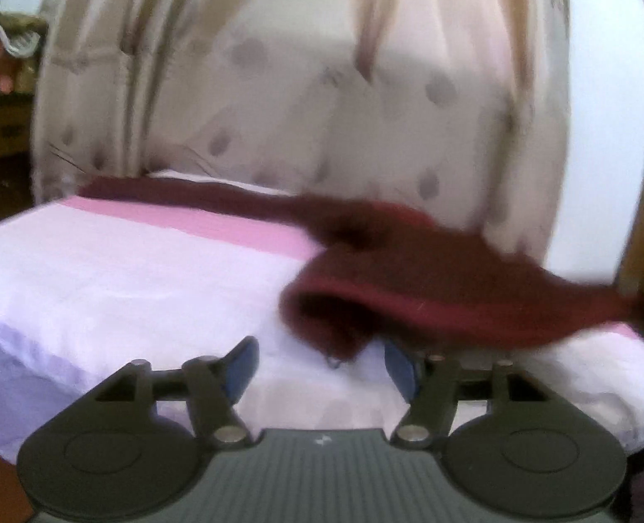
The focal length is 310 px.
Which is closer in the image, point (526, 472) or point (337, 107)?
point (526, 472)

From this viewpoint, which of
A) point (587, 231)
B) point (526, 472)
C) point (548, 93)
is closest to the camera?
point (526, 472)

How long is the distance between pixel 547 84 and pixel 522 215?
1.139ft

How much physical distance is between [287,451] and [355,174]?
2.218 ft

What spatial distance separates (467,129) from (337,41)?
354 millimetres

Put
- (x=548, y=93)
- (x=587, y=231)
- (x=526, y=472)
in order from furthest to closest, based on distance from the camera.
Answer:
(x=587, y=231) > (x=548, y=93) > (x=526, y=472)

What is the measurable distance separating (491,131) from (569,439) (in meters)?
0.744

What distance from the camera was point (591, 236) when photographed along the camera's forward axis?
647mm

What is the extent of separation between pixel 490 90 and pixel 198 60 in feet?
2.218

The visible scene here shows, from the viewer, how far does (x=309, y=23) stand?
1.808ft

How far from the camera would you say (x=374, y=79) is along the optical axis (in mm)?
590

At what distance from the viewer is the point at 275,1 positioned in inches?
20.83

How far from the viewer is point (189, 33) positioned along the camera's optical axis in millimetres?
517

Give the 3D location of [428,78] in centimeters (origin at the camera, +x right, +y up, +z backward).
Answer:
(23.5, 40.8, -58.4)

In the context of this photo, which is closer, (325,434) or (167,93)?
(325,434)

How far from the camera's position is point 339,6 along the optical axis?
52.6cm

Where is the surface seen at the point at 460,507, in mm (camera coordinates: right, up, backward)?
(24, -43, -38)

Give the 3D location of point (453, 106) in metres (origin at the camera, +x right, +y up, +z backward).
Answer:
(0.294, 0.352, -0.603)

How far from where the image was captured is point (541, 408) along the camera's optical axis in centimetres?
5.8

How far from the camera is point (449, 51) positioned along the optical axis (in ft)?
1.803

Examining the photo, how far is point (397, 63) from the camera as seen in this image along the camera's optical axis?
575mm

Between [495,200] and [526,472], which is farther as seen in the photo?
[495,200]

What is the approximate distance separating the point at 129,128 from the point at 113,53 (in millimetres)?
223
